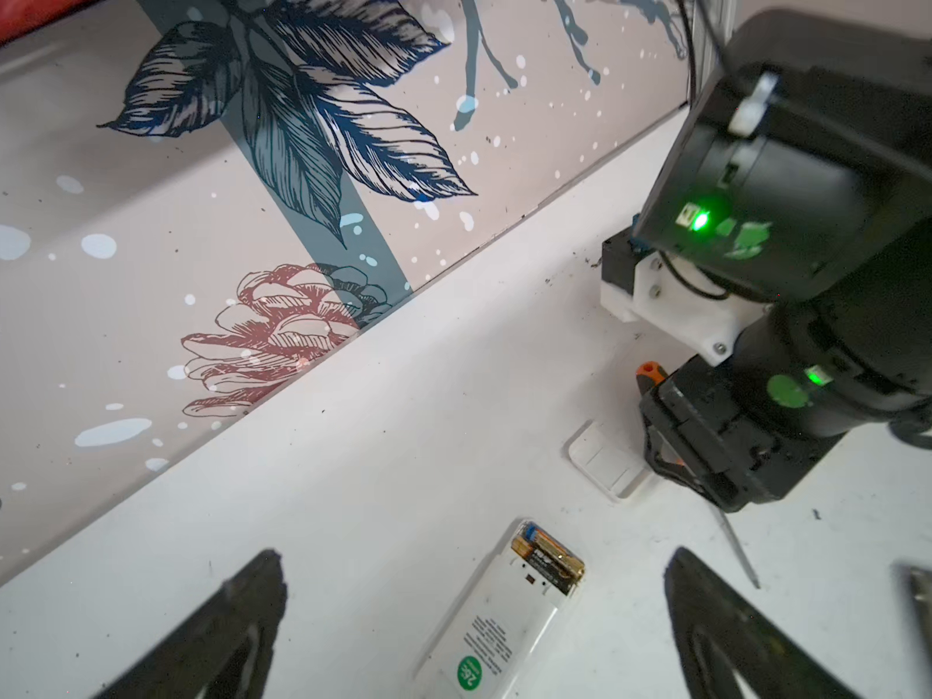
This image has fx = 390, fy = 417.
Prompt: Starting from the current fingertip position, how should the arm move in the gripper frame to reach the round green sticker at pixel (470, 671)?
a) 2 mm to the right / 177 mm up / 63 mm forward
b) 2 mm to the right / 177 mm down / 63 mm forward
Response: b

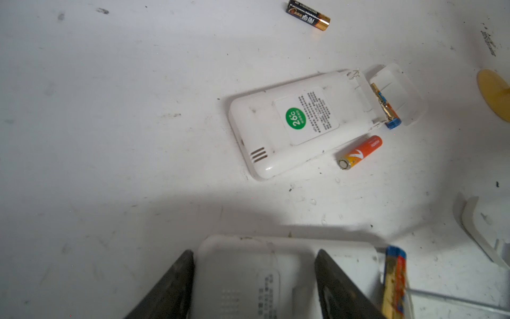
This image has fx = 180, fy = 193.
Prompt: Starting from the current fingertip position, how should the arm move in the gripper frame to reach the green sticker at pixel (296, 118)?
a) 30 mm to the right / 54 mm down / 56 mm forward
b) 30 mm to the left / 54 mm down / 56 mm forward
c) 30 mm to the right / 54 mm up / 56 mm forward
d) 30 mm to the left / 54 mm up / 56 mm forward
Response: c

